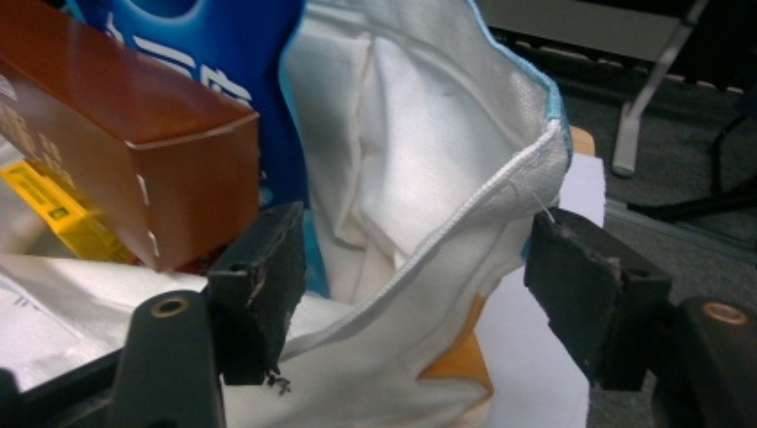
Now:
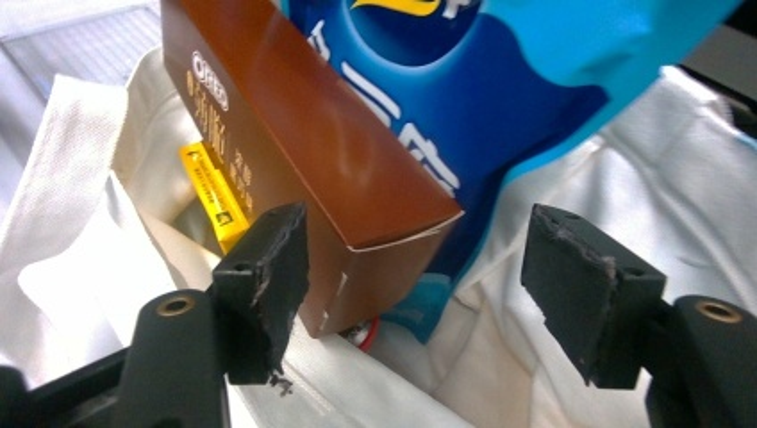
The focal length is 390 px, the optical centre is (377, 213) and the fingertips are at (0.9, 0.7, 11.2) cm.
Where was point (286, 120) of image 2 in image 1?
[75, 84]
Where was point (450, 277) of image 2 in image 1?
[309, 209]
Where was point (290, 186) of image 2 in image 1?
[87, 133]
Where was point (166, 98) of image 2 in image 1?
out of view
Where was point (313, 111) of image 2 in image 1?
[105, 75]
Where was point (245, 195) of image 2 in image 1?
[65, 175]
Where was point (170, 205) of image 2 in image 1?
[12, 238]
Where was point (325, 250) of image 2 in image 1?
[118, 163]
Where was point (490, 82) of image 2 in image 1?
out of view
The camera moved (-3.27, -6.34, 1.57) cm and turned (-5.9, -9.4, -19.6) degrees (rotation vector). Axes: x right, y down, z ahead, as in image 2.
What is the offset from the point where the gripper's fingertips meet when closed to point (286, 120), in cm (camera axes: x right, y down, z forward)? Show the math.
Same point in image 1: (75, 84)
Lens distortion: small
With the camera's turn undone = (75, 84) rotated by (5.9, 9.4, 19.6) degrees = (215, -27)
Parallax in y = -27 − 120 = -147 px
Pixels from centre = -27 − 213 = -240 px
Depth = (focal length × move down − pixels from centre × move ahead) ÷ parallax = (390 × (-6.34) − (-240) × 1.57) ÷ (-147) = (-2472.6 − (-376.8)) ÷ (-147) = -2095.8 ÷ (-147) = 14.3 cm
Right of the camera = (x − centre x) × depth ÷ focal length = (286 − 377) × 14.3 ÷ 390 = -3.3 cm
Down from the camera = (y − centre y) × depth ÷ focal length = (120 − 213) × 14.3 ÷ 390 = -3.4 cm
From the fingertips = (right, down, depth) − fingertips = (-3.3, -3.4, 14.3) − (0.9, 0.7, 11.2) = (-4.2, -4.1, 3.1) cm
Would the fingertips close on that exact spot? no
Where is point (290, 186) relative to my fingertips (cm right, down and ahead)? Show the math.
Same point in image 1: (87, 133)
Lens distortion: small
With the camera's turn undone = (87, 133) rotated by (5.9, 9.4, 19.6) degrees = (213, 22)
Parallax in y = 22 − 186 = -164 px
Pixels from centre = 22 − 213 = -191 px
Depth = (focal length × move down − pixels from centre × move ahead) ÷ parallax = (390 × (-6.34) − (-191) × 1.57) ÷ (-164) = (-2472.6 − (-299.87)) ÷ (-164) = -2172.73 ÷ (-164) = 13.2 cm
Right of the camera = (x − centre x) × depth ÷ focal length = (290 − 377) × 13.2 ÷ 390 = -2.9 cm
Down from the camera = (y − centre y) × depth ÷ focal length = (186 − 213) × 13.2 ÷ 390 = -0.9 cm
From the fingertips = (right, down, depth) − fingertips = (-2.9, -0.9, 13.2) − (0.9, 0.7, 11.2) = (-3.8, -1.6, 2.0) cm
Would the fingertips close on that exact spot? no
